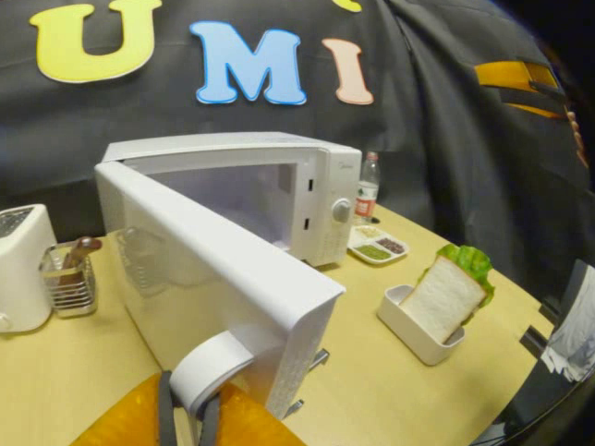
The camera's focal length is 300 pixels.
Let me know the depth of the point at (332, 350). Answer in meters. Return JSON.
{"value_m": 0.411}
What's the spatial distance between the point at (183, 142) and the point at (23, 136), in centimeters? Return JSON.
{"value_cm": 42.1}
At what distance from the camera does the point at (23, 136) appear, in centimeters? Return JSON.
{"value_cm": 43.5}
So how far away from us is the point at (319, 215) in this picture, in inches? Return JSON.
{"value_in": 22.8}
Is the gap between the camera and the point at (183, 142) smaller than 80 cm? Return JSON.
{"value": true}
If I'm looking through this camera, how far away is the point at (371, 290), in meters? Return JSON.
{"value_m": 0.587}
